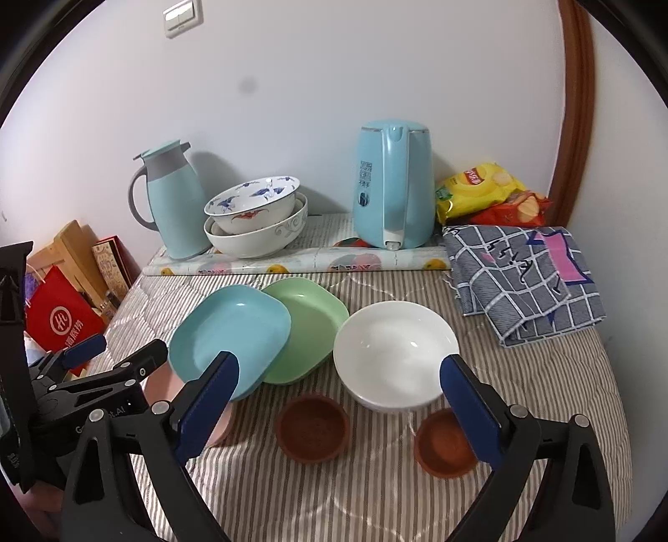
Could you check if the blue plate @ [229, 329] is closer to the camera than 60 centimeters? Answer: yes
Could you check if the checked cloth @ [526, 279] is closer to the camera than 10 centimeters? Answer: no
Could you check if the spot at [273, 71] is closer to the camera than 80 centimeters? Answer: yes
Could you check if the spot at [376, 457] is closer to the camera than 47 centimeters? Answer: yes
